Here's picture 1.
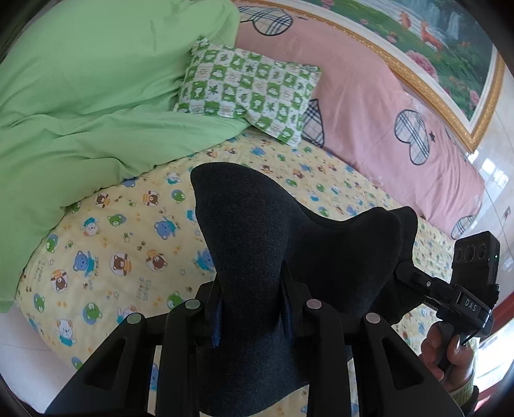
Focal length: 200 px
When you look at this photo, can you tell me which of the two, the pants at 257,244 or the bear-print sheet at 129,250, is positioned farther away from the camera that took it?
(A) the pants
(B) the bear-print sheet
B

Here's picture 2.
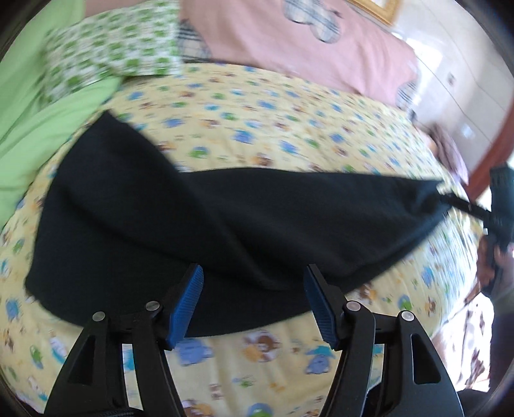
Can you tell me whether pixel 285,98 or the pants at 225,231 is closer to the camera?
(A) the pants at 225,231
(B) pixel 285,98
A

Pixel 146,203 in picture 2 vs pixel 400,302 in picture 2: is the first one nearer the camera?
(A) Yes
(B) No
A

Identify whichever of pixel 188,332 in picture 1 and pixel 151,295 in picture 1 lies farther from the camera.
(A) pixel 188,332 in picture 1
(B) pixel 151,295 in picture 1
B

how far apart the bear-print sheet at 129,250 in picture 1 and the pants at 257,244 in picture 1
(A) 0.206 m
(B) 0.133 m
A

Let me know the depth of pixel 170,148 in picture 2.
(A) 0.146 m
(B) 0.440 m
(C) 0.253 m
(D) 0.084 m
C

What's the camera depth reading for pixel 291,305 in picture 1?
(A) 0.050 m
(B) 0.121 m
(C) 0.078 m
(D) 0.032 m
C

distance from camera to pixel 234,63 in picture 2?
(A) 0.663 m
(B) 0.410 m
B

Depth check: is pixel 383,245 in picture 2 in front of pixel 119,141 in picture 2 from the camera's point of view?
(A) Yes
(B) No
B

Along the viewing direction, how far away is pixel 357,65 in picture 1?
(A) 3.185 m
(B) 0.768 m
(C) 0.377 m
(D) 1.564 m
C

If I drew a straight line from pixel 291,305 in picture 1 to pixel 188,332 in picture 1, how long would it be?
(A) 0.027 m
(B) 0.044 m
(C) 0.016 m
B

